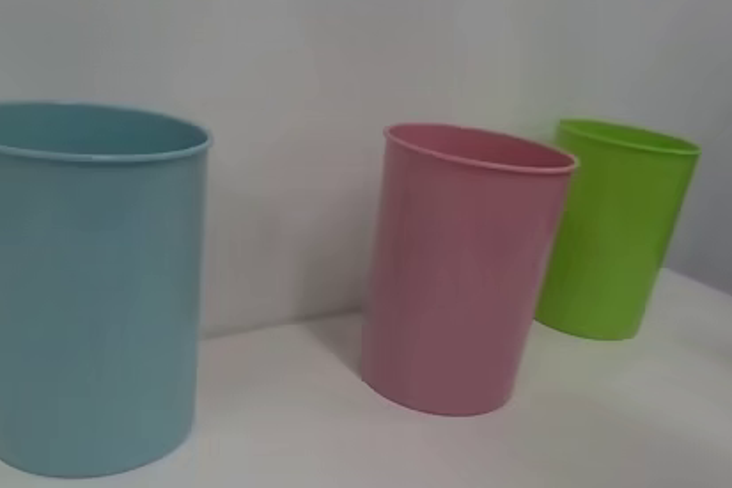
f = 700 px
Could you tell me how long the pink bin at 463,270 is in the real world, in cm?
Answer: About 25.9 cm.
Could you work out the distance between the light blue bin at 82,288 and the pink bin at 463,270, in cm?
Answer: About 25.8 cm.
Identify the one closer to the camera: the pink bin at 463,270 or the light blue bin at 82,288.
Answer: The light blue bin.
